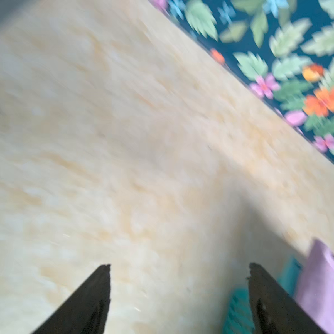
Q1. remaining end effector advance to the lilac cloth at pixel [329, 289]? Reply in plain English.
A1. Projected onto the approach axis, the distance from the fingertips to the lilac cloth at pixel [329, 289] comes to 67 mm.

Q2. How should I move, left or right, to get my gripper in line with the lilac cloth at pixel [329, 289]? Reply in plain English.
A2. With respect to the fingers, the lilac cloth at pixel [329, 289] is located on the right.

